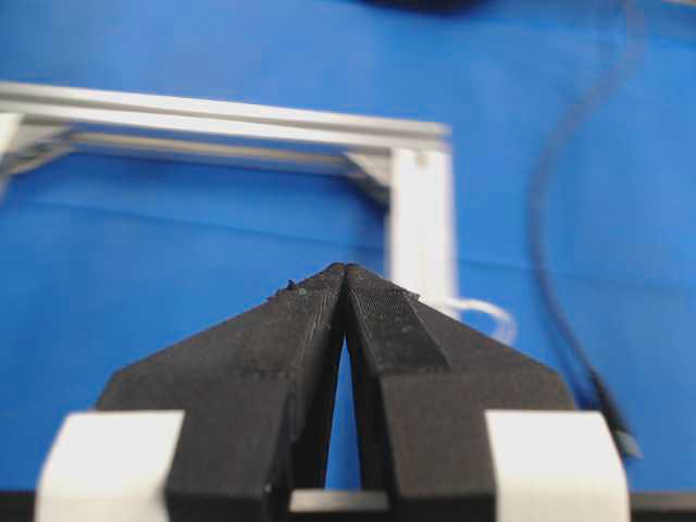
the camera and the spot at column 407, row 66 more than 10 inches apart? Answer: Yep
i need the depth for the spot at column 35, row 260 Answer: 0.393 metres
